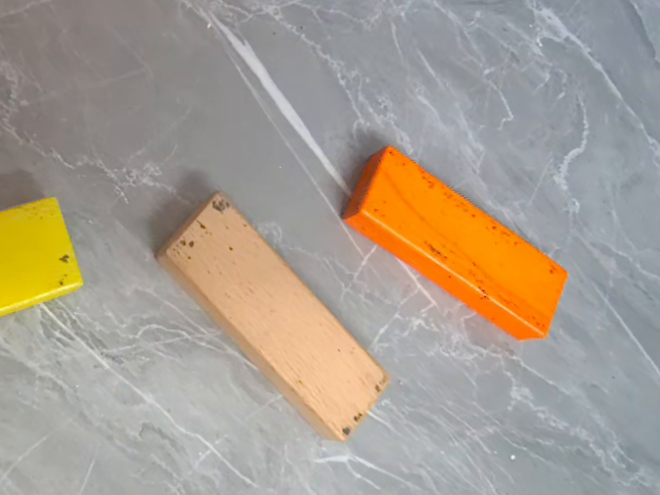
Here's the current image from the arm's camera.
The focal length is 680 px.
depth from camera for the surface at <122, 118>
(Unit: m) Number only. 0.236
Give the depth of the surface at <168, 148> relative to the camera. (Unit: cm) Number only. 24.2
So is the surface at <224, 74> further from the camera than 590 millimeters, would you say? no
